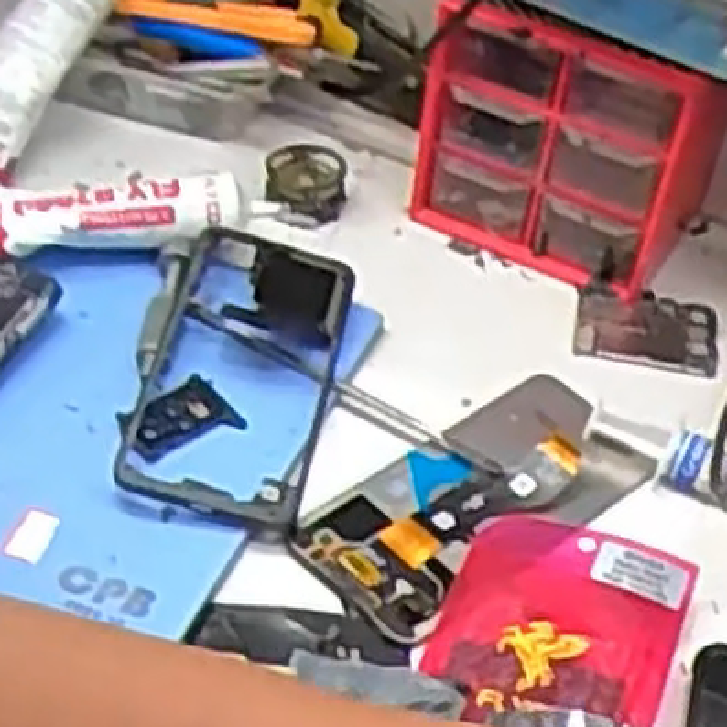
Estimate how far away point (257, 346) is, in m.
0.588
